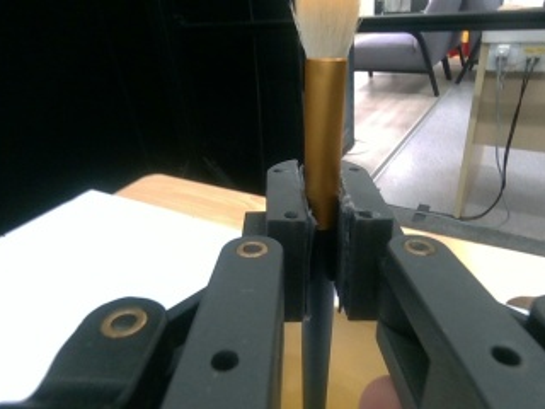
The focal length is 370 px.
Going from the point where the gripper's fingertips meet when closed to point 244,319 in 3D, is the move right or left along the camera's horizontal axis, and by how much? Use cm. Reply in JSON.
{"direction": "left", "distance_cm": 1.8}

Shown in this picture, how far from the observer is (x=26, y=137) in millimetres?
1051

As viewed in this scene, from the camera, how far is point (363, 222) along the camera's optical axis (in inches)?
3.16

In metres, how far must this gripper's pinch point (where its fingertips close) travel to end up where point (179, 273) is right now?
0.279

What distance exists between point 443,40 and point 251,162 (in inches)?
107.70

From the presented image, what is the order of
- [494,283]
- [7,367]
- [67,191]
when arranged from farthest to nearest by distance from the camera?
[67,191] → [494,283] → [7,367]

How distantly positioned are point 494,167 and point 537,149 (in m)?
0.677

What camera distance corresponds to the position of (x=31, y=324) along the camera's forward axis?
1.080ft

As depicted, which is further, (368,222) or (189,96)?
(189,96)

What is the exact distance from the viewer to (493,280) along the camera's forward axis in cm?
33.0

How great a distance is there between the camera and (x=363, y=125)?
2.664 m

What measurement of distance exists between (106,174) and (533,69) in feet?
4.808

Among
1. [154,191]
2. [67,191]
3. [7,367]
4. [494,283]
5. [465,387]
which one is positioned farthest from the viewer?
[67,191]

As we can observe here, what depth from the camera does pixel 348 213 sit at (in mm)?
85

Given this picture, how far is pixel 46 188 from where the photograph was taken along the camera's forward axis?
1132 millimetres

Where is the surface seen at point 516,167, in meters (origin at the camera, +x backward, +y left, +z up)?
(-1.923, -1.310, 0.197)

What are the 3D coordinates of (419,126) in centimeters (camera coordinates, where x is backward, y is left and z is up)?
(-252.0, -102.0, 53.7)

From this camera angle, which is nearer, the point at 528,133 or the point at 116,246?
the point at 116,246

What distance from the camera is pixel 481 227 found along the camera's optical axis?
1.516 meters

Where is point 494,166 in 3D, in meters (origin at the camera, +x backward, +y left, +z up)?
(-1.917, -1.184, 0.205)

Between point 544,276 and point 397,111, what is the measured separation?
2743 mm

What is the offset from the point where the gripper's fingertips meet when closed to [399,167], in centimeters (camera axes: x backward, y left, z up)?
(-193.1, -69.7, 21.2)

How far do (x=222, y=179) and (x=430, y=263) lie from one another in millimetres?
1507

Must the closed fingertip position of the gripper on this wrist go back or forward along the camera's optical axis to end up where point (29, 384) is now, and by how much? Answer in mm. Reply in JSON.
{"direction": "forward", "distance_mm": 166}

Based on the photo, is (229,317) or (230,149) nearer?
(229,317)

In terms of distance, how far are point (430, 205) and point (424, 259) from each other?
177.1 centimetres

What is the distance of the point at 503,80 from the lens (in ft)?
3.988
